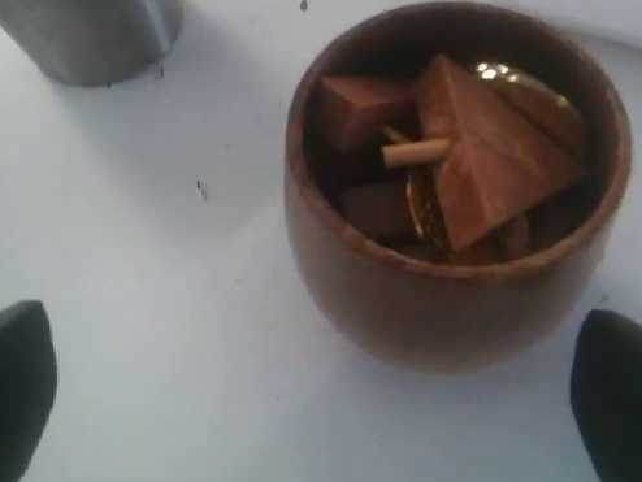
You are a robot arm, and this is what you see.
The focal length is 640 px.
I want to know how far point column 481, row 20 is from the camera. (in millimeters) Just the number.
143

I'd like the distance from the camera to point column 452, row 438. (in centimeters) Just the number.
17.1

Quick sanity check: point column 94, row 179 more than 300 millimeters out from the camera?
nope

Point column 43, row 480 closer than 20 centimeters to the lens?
yep

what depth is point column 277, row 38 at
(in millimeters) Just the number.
235

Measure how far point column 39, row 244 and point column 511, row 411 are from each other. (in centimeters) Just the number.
15.0

